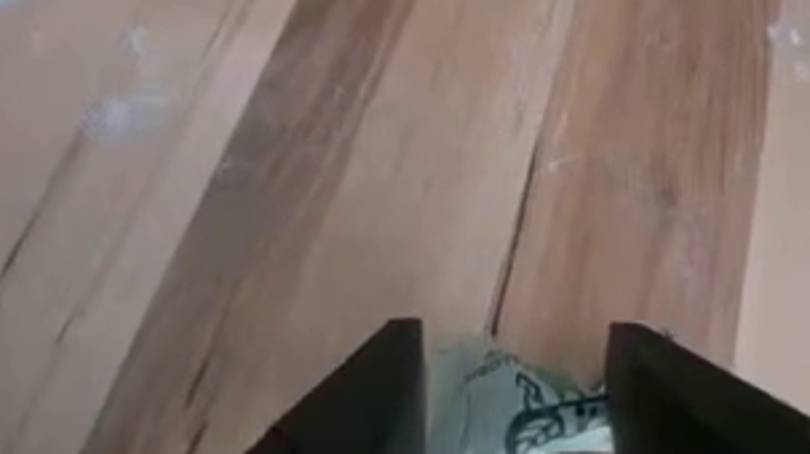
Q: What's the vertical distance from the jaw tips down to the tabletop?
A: The tips are 1.6cm up.
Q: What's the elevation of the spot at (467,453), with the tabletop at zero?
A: It's 0.0cm up.
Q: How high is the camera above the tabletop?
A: It's 11.2cm up.
